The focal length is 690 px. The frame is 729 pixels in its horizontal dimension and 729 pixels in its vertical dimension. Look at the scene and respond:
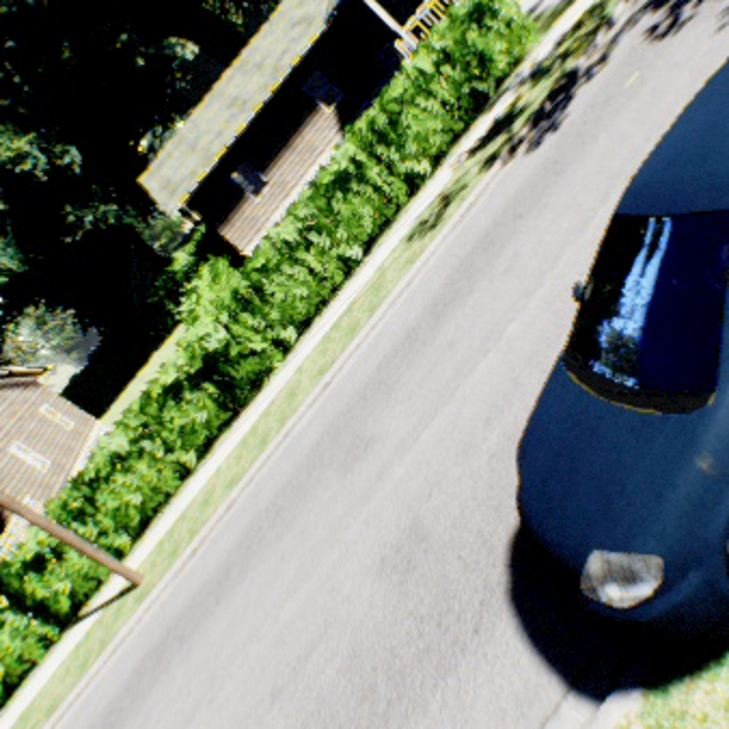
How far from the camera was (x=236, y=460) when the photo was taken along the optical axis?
13.9 m

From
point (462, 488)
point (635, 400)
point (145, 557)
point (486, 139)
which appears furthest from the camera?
point (145, 557)

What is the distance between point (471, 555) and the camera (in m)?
6.25

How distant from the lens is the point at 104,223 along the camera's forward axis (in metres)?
40.6

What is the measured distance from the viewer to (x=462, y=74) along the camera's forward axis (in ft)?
50.8

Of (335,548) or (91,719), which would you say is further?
(91,719)

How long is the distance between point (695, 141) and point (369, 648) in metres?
5.12

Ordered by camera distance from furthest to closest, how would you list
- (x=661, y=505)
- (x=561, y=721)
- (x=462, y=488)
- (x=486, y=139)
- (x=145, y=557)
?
(x=145, y=557), (x=486, y=139), (x=462, y=488), (x=561, y=721), (x=661, y=505)

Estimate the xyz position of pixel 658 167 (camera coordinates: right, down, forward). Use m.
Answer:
(1.87, -1.26, 4.28)

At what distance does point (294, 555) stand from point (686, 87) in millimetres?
7785

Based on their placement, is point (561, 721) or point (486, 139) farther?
point (486, 139)

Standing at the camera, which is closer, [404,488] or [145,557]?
[404,488]

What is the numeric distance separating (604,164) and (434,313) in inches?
127

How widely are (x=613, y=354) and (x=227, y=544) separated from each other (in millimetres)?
8774

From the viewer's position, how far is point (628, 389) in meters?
4.03

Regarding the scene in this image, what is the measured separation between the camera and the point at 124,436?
15876mm

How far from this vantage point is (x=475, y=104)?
17174 mm

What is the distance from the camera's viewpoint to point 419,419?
28.6 ft

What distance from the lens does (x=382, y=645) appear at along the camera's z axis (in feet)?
21.3

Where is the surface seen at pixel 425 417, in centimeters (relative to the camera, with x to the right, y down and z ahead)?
(76, 62, 860)

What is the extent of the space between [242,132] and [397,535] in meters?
25.2

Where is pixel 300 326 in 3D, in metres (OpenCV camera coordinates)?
(-1.49, -0.94, 16.24)

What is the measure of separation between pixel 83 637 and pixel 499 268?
11.6m
